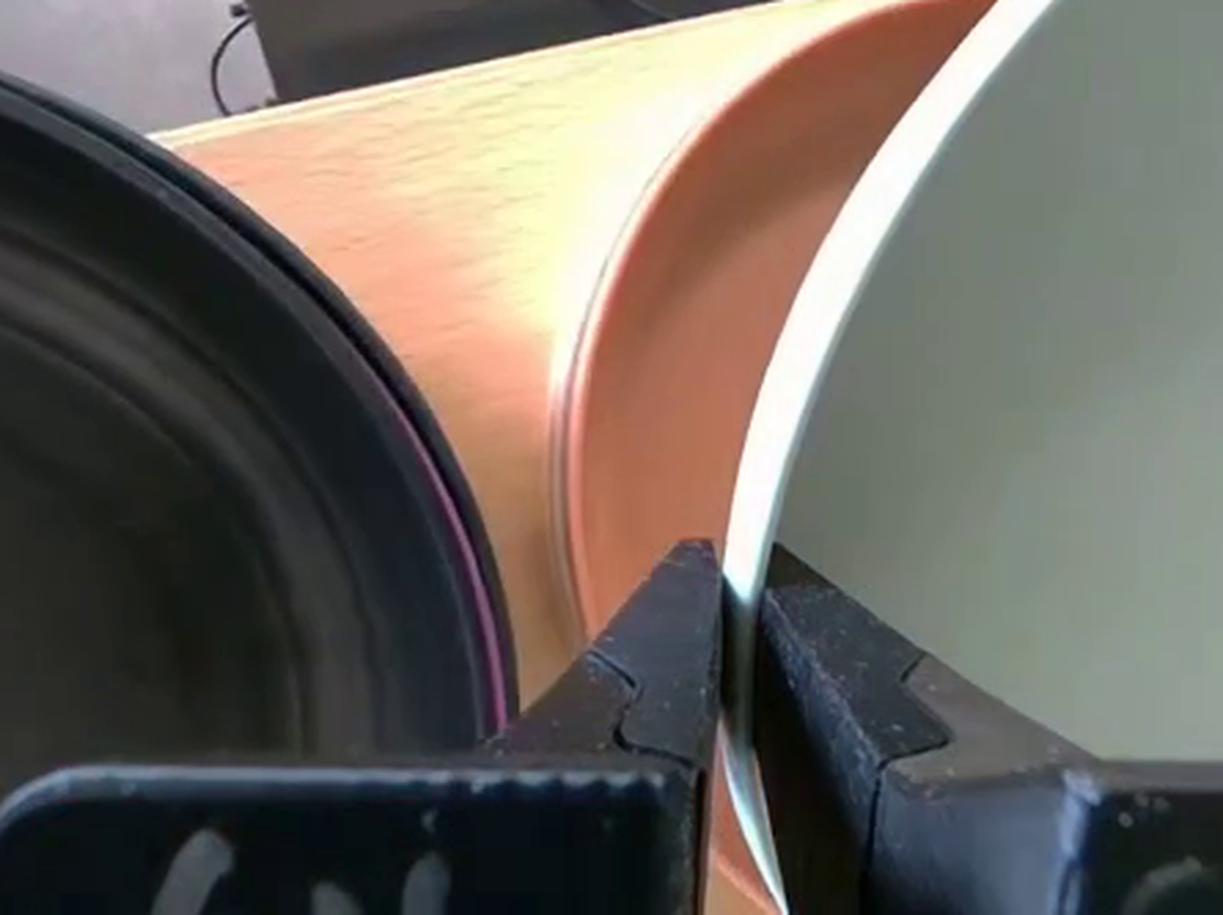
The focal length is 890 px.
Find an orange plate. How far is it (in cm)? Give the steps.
Position in the image: (721, 240)
Endpoints: (572, 581), (858, 18)
Span in the image = sqrt((858 - 572)^2 + (581 - 18)^2) = 631 px
Real span: about 11.6 cm
Distance = focal length * real span / span in the image = 890 * 11.6 / 631 = 16.4 cm
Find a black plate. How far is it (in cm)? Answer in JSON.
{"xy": [130, 545], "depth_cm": 13.6}
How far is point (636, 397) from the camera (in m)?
0.170
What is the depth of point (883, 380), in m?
0.099
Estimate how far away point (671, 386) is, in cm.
17.8
